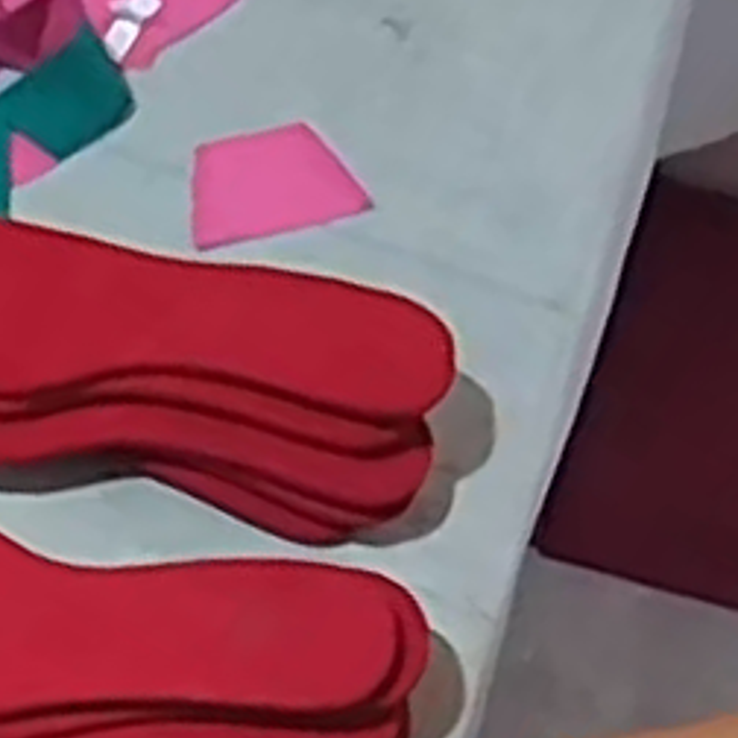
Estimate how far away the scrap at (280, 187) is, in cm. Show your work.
Endpoints: (190, 233), (369, 195)
True size: about 8.4 cm
Apparent size = sqrt((369 - 190)^2 + (233 - 195)^2) = 183 px
Focal length: about 1740 px
Distance = focal length * true size / apparent size = 1740 * 8.4 / 183 = 79.9 cm
